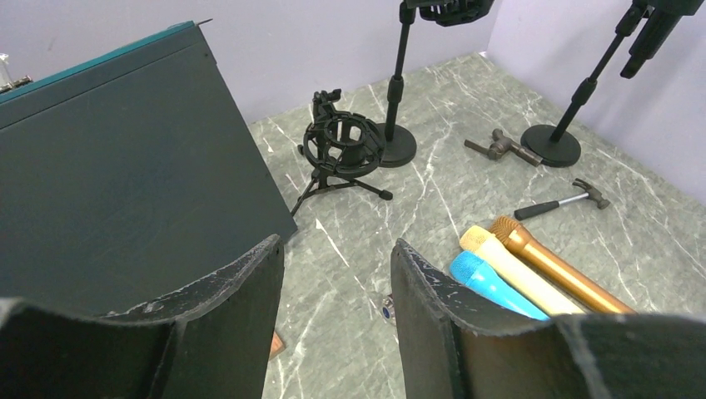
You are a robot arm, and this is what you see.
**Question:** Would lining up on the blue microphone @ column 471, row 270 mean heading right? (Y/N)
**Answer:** Y

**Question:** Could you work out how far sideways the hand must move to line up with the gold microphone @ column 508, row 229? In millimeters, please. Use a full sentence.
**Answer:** Measured sideways from the fingers, the position of the gold microphone @ column 508, row 229 is 231 millimeters right.

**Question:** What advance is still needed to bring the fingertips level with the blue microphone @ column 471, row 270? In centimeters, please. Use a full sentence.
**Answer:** For the fingertips to be even with the blue microphone @ column 471, row 270, the arm must advance 15.2 centimeters.

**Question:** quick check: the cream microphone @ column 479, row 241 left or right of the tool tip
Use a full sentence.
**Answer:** Relative to my fingers, the cream microphone @ column 479, row 241 is on my right.

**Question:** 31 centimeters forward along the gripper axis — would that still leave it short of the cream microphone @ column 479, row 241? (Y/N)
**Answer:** N

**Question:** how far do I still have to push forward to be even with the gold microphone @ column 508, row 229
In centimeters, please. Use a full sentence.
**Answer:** Along the tool axis, the gold microphone @ column 508, row 229 sits beyond the tool tip by 21.9 centimeters.

